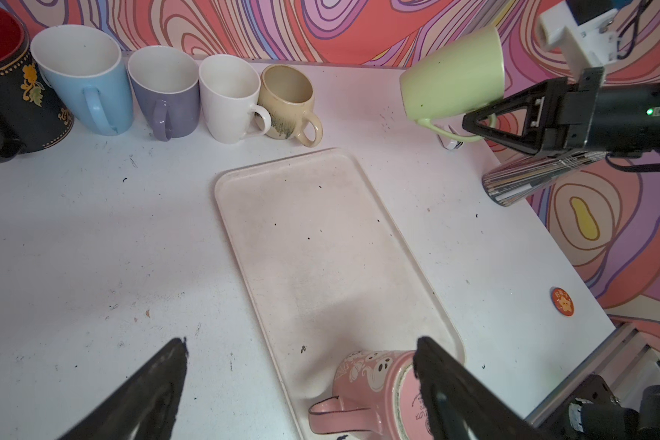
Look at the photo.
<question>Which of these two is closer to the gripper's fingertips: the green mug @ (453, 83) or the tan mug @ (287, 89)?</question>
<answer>the green mug</answer>
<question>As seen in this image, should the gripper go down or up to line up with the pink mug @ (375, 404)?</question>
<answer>down</answer>
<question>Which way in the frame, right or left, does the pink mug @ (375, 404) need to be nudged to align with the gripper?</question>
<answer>left</answer>
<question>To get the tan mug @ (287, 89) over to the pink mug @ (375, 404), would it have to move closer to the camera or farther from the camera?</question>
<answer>closer</answer>
